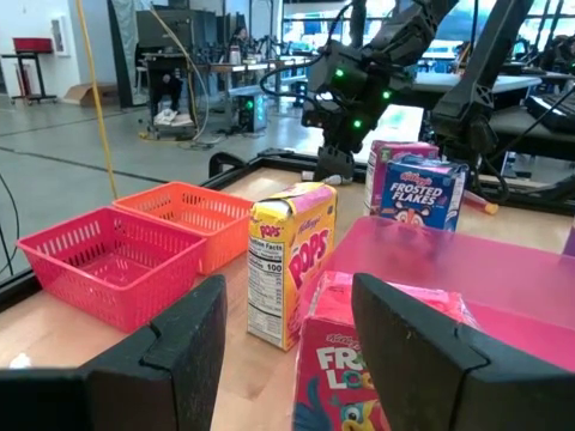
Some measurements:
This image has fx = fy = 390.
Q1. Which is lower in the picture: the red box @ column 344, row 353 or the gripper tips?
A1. the red box @ column 344, row 353

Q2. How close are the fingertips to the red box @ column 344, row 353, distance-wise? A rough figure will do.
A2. 8 centimetres

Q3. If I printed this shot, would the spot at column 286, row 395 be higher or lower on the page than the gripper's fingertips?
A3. lower

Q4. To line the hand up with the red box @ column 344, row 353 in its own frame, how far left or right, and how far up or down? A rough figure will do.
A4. 3 centimetres right, 6 centimetres down

